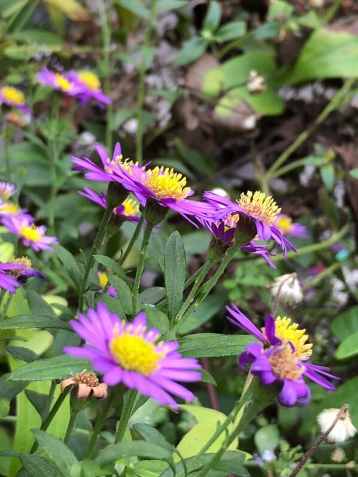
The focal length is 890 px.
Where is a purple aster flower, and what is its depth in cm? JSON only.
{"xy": [134, 355], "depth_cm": 19.7}
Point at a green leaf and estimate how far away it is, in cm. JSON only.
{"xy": [174, 273], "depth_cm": 25.1}
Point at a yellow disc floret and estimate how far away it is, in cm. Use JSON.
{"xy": [135, 352], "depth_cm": 19.8}
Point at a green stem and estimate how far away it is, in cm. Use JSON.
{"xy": [91, 254], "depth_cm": 25.1}
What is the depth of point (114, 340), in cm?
20.0
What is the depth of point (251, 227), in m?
0.242
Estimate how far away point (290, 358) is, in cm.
21.2
